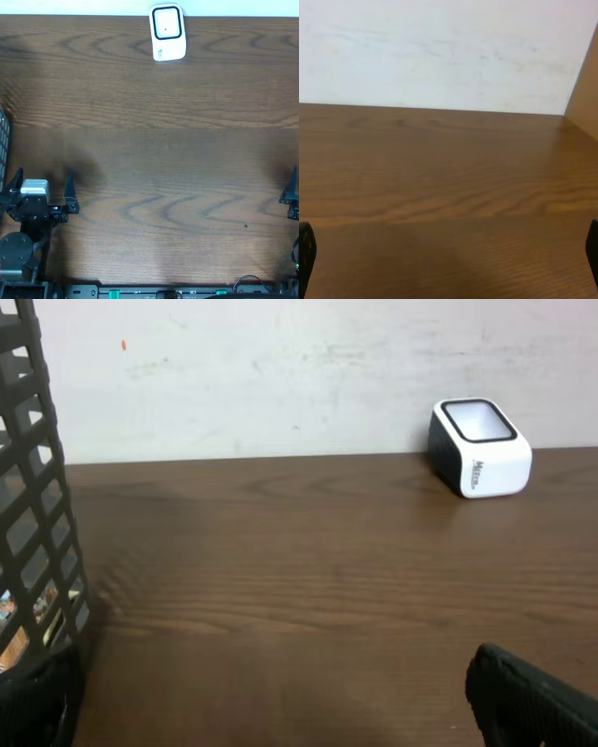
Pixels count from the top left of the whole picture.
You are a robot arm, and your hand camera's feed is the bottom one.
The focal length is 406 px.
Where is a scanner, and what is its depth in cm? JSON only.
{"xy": [480, 447], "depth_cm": 46.1}
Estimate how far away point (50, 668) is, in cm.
8.7
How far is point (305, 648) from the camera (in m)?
0.30
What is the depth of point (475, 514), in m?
0.45
